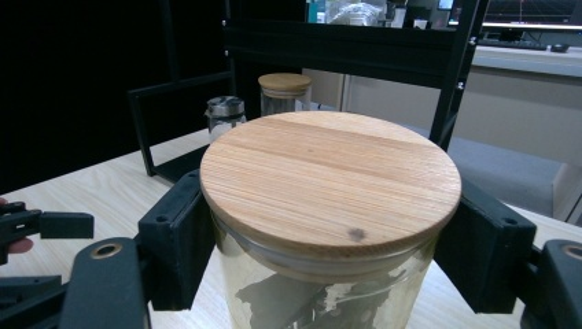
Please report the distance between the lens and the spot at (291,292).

The depth is 6 centimetres.

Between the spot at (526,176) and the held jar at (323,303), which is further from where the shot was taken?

It would be the spot at (526,176).

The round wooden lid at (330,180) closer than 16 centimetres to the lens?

Yes

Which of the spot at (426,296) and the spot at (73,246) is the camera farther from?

The spot at (73,246) is further away.

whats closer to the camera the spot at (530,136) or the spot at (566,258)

Going with the spot at (566,258).

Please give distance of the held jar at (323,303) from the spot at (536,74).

Around 159 centimetres, point to point.

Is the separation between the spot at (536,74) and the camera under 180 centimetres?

Yes

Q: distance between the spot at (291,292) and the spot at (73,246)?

The distance is about 38 centimetres.

